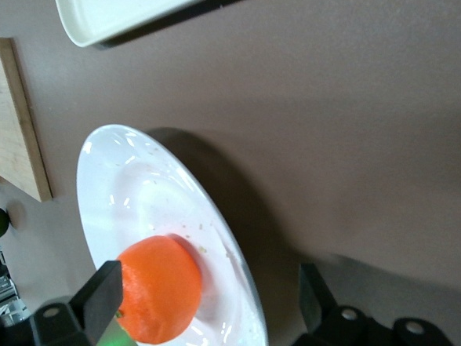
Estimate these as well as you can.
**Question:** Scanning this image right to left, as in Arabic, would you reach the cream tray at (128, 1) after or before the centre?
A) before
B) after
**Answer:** B

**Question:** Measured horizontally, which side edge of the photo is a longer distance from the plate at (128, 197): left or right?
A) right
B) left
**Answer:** A

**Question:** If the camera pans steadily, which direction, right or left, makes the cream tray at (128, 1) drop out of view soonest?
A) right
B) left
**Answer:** A

